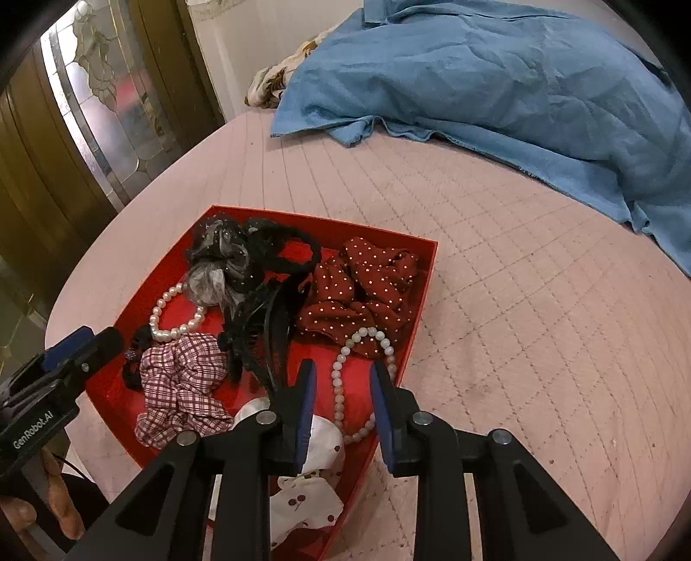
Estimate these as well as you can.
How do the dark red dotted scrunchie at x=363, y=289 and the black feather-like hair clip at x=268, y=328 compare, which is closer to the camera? the black feather-like hair clip
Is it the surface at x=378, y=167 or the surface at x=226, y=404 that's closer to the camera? the surface at x=226, y=404
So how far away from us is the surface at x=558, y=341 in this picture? approx. 6.3 inches
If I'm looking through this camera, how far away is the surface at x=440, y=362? approx. 6.7 inches
